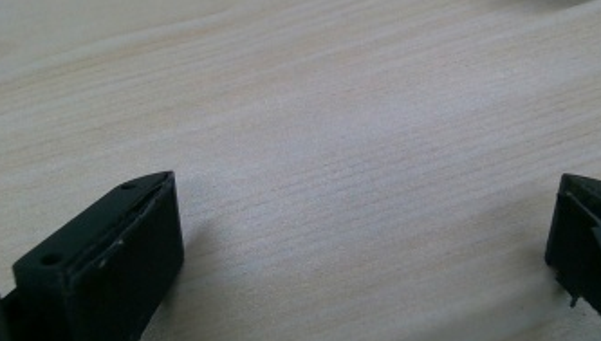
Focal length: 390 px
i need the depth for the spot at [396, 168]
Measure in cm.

10.8 centimeters.

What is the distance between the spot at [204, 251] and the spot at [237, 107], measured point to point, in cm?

4.5 centimeters.

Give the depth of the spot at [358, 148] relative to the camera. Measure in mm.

112 millimeters.

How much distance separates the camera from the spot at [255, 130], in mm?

117 millimeters.

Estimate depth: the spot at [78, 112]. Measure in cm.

12.5 centimeters.

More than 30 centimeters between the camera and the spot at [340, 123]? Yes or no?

No.

